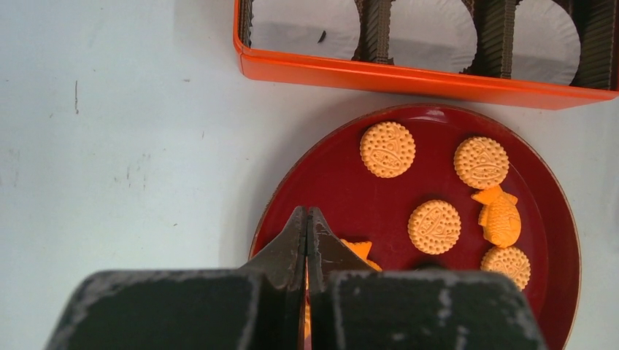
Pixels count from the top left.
End to end, the bright orange fish-shaped cookie at <499, 216> spans about 5.4cm.
Width-wise, the round cookie at <387, 142> comes in at 4.7cm.
As for the orange box at <271, 65> and the plate at <366, 203>, the farther away is the plate.
The width across the bright orange fish-shaped cookie at <499, 216> works out to 3.4cm.
